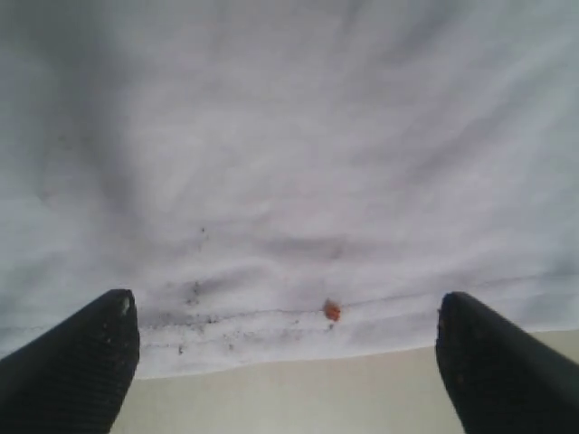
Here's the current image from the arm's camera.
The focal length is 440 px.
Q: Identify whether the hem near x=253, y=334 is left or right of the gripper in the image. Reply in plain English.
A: From the hand's current position, the hem near x=253, y=334 is to the left.
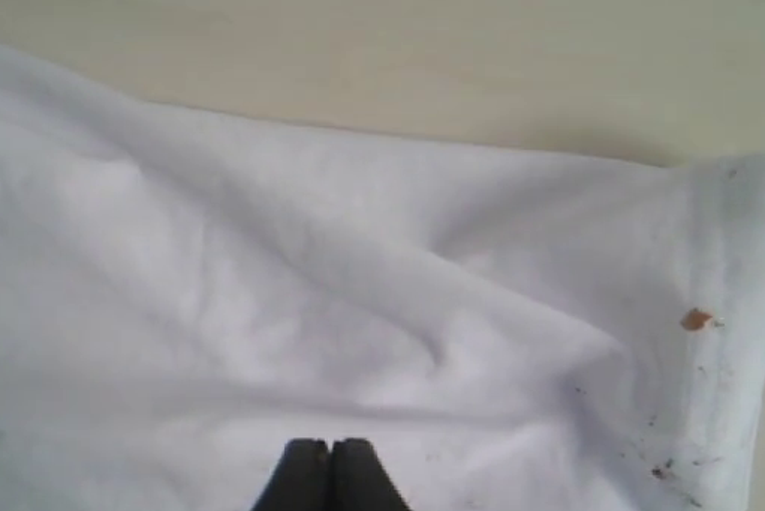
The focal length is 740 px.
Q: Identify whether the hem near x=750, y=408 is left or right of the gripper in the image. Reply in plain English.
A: From the hand's current position, the hem near x=750, y=408 is to the right.
